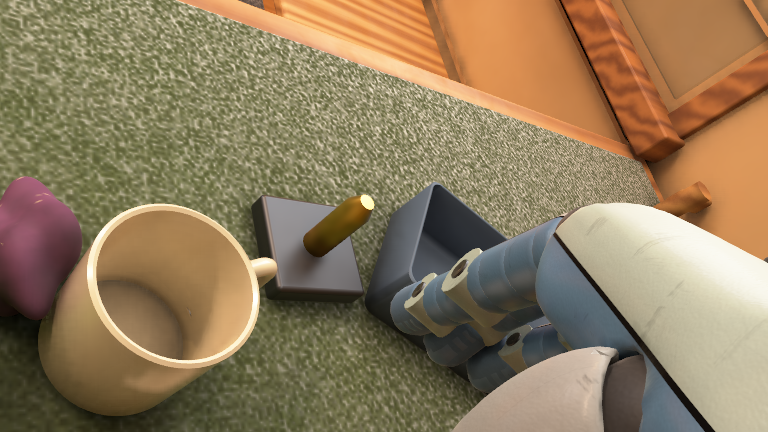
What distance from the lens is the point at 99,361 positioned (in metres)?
0.314

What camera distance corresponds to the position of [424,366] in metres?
0.540

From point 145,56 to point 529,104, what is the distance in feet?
3.172

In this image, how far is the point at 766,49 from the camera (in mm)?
1012

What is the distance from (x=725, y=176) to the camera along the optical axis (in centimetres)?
103.5

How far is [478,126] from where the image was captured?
2.614ft

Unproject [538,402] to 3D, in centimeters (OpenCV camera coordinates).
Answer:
(1.8, 2.1, 7.6)

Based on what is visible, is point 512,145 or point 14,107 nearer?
point 14,107

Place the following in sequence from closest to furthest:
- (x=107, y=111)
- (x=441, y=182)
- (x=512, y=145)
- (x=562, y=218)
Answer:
1. (x=562, y=218)
2. (x=107, y=111)
3. (x=441, y=182)
4. (x=512, y=145)

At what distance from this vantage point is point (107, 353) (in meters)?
0.307

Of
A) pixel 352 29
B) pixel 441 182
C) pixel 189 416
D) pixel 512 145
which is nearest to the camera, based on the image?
pixel 189 416

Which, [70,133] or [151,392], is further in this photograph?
[70,133]

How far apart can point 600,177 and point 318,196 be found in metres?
0.543

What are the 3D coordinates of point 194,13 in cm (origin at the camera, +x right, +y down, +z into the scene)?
(-16.5, -17.6, 57.2)

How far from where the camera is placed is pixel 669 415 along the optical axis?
0.063m

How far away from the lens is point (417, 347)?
54.6 cm

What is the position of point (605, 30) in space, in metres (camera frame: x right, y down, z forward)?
(0.389, -0.326, 1.155)

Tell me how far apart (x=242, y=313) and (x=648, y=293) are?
30.1cm

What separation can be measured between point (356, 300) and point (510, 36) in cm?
102.7

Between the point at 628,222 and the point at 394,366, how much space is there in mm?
437

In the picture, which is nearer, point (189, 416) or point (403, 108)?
point (189, 416)

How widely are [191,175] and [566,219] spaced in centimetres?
40.8

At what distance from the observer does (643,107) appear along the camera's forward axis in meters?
1.084
